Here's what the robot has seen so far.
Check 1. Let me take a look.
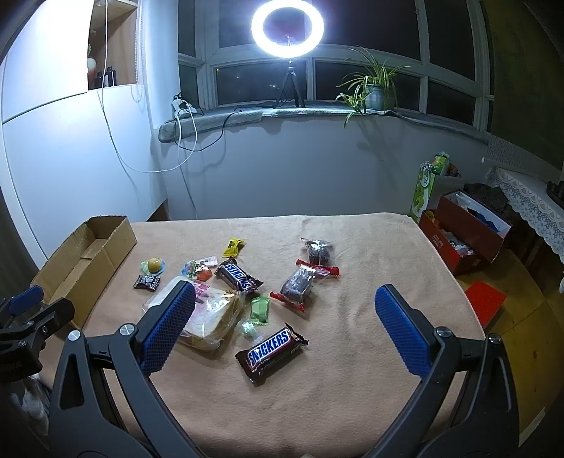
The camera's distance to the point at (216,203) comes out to 87.4cm.
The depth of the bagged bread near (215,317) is 22.2cm.
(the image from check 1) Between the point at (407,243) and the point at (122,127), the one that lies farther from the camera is the point at (122,127).
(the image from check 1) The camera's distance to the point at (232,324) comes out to 24.6cm.
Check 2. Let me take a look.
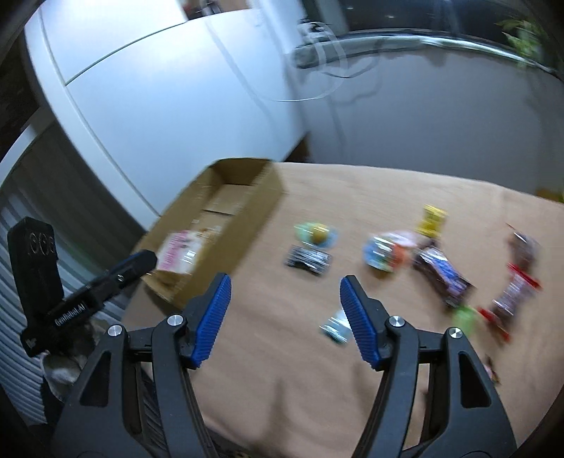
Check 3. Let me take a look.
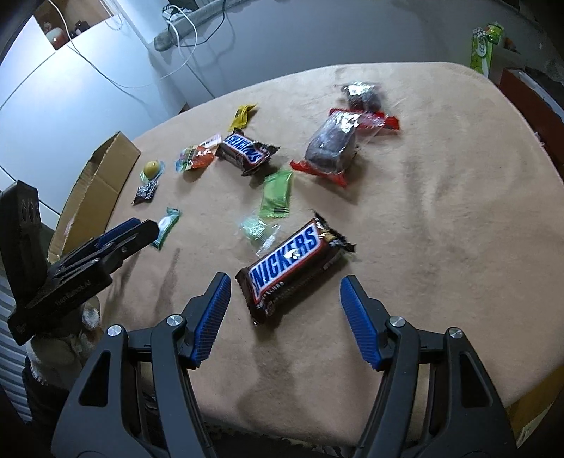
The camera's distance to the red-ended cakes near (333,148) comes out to 14.6cm.
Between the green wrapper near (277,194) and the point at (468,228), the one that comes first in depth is the point at (468,228).
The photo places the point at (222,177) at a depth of 21.0cm.
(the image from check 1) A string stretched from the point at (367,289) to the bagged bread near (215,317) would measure 20.8cm.
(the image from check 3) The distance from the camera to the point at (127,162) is 29.8cm.
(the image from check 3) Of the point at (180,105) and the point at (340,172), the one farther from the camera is the point at (180,105).
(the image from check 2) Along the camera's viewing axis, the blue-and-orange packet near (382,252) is 21.9cm out.
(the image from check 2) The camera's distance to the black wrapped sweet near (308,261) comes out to 25.5cm.
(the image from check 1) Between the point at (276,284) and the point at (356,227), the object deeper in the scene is the point at (356,227).
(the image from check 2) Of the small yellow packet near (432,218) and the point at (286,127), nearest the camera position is the small yellow packet near (432,218).
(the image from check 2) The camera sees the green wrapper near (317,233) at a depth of 27.1cm.
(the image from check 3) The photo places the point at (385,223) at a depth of 13.5cm.
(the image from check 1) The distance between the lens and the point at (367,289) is 28.5cm.
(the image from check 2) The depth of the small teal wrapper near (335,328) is 19.7cm.
